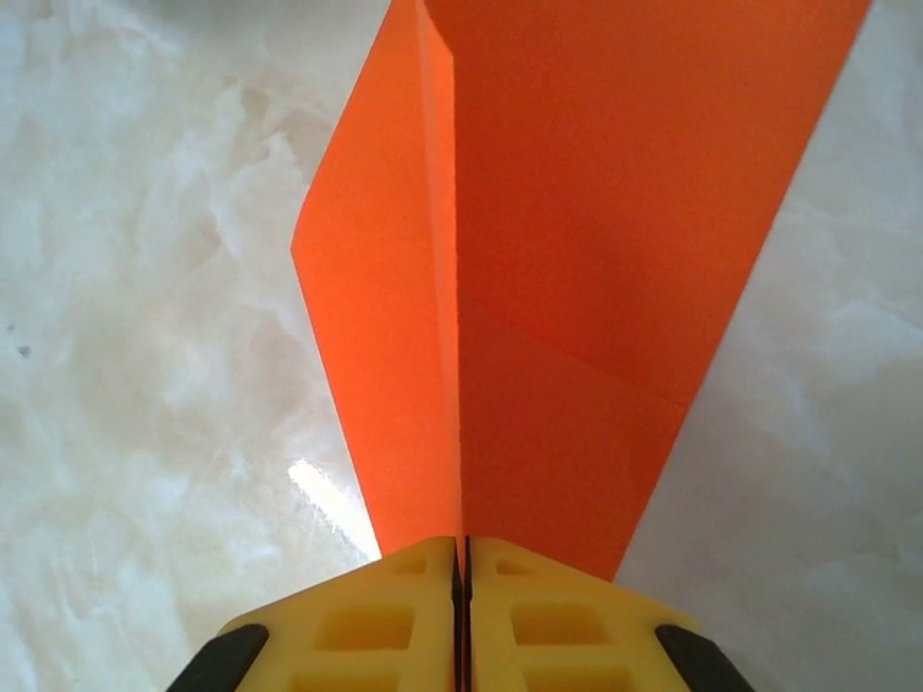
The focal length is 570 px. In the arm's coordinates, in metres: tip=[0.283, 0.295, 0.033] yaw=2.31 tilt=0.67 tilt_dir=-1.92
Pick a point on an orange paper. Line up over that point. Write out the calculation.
Orange paper: at (550, 186)
Going straight down, the gripper lands at: (504, 540)
Gap right in the picture ≈ 0.012 m
Gap up in the picture ≈ 0.070 m
Picture right, in the arm's axes = (cos(yaw), sin(yaw)) = (cos(2.31), sin(2.31)) = (-0.674, 0.739)
Picture up, in the arm's axes = (-sin(yaw), cos(yaw)) = (-0.739, -0.674)
Move = gap right * picture right + gap up * picture up = 0.012 * (-0.674, 0.739) + 0.070 * (-0.739, -0.674) = (-0.060, -0.038) m
Target = tip + move = (0.283, 0.295) + (-0.060, -0.038) = (0.223, 0.257) m
Distance to move = sqrt((-0.060)^2 + (-0.038)^2) = 0.071 m
Lined up to begin with (within 0.02 m)? 0.071 >= 0.02, so no
